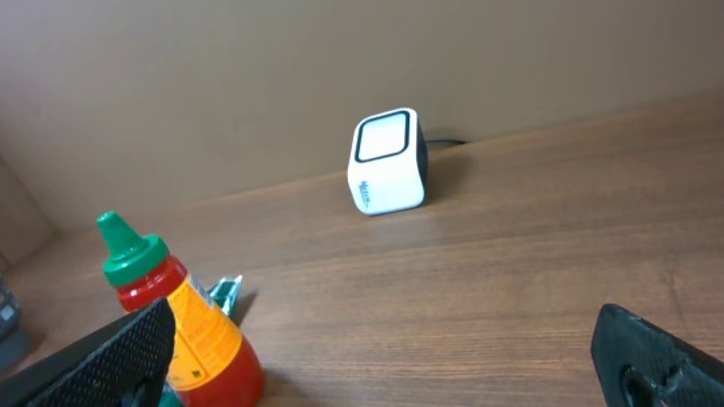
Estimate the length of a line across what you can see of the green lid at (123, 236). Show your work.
Physical span ≈ 4.6 cm
Edge pixels: (111, 212), (142, 274)
Apparent span = √((142 − 111)² + (274 − 212)²) = 69 px
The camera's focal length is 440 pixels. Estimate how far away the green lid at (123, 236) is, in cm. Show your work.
Depth = focal length × physical span / apparent span = 440 × 4.6 / 69 = 29.3 cm
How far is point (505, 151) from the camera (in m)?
0.575
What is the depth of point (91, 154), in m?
0.829
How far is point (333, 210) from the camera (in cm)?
59.4
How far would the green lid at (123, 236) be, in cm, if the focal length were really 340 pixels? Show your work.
Depth = focal length × physical span / apparent span = 340 × 4.6 / 69 = 22.7 cm
